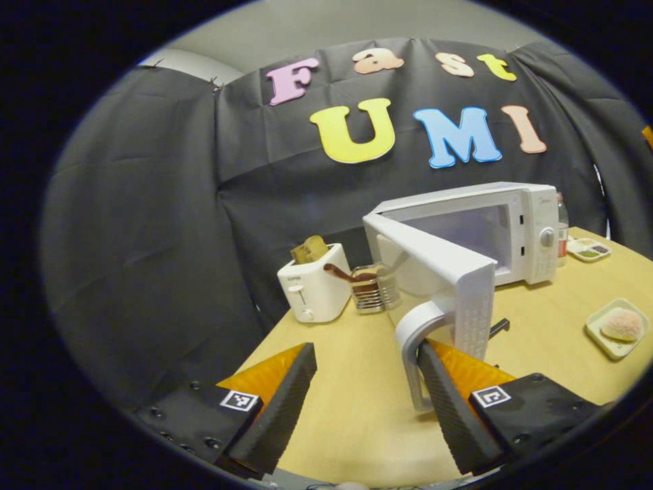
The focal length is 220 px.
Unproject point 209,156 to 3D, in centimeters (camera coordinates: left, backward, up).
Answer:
(55.5, -82.1, 45.0)

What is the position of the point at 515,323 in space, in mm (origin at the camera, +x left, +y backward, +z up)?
(-353, -271, -175)

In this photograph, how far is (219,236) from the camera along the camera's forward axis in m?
0.841

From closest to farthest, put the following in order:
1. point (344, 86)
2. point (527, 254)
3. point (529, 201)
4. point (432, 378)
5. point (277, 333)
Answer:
point (432, 378), point (529, 201), point (527, 254), point (277, 333), point (344, 86)

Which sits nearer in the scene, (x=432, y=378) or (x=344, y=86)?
(x=432, y=378)

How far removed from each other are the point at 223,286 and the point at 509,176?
134.7cm

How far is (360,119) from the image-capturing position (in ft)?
2.551

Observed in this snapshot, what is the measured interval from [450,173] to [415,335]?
858 mm

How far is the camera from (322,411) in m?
0.255

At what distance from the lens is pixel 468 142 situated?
68.3 centimetres

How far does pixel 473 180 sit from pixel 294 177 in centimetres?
74.8

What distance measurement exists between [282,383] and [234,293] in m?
0.867

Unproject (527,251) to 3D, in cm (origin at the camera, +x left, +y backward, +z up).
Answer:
(-44.1, -32.9, -1.5)

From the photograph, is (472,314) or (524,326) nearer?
(472,314)

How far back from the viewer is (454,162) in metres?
0.722

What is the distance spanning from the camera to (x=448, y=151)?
0.716 metres

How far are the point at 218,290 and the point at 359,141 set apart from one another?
2.934ft

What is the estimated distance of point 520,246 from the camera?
0.341 metres

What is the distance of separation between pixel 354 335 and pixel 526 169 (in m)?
1.060

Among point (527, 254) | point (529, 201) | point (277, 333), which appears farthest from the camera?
point (277, 333)

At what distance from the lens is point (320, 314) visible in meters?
0.539

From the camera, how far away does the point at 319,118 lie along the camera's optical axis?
804mm

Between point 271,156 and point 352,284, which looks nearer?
point 352,284
